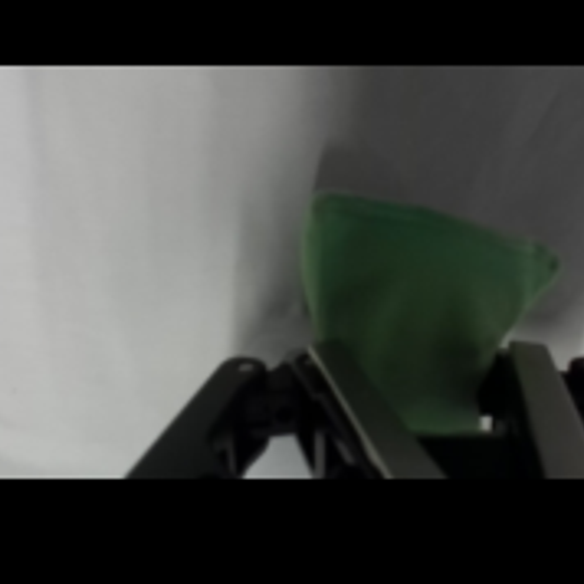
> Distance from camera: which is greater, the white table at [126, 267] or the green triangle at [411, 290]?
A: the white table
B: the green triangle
A
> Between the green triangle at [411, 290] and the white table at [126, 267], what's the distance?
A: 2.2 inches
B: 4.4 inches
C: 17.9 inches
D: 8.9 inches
B
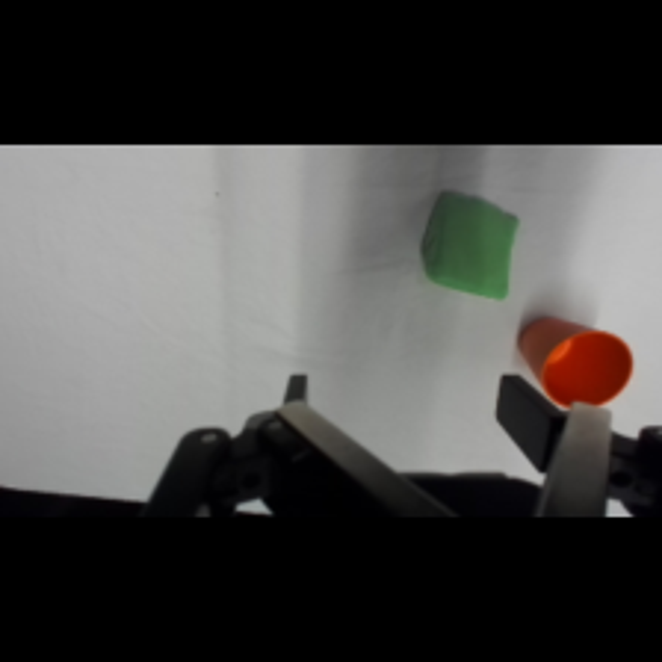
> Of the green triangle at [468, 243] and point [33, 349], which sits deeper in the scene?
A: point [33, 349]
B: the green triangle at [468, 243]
A
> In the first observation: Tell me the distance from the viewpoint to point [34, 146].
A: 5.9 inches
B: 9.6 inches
A
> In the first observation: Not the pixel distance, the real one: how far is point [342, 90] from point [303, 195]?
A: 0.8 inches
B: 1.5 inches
B
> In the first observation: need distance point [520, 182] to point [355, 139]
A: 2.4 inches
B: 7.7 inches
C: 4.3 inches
A
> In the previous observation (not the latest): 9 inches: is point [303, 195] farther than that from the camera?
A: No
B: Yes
A
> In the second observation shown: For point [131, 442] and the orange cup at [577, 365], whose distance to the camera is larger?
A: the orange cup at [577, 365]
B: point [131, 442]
B
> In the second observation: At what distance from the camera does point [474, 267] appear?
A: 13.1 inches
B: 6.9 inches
A
